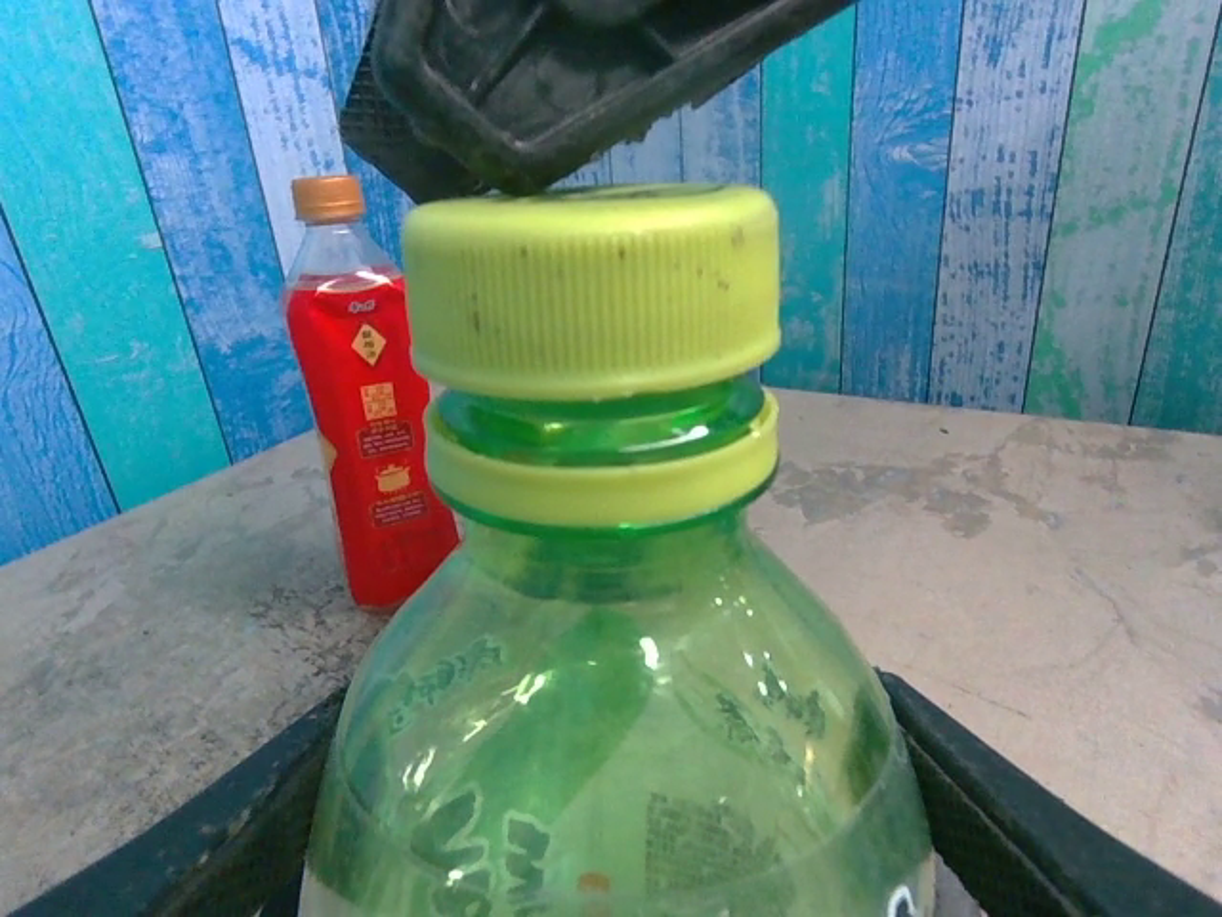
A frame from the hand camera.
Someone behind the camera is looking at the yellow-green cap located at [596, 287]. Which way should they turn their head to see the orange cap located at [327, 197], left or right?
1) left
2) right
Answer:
1) left
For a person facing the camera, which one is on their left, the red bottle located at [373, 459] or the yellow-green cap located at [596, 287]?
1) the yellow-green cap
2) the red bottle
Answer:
1) the yellow-green cap
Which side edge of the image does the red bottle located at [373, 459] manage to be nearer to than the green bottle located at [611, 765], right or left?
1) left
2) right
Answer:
1) left
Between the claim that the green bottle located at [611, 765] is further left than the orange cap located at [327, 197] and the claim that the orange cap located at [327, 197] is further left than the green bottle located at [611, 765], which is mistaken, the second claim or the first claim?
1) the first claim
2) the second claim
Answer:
1) the first claim
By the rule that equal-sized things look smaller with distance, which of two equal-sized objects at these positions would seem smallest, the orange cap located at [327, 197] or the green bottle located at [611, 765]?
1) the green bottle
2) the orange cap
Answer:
2) the orange cap
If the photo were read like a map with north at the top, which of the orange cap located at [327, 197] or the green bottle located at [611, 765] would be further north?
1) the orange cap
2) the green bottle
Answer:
1) the orange cap
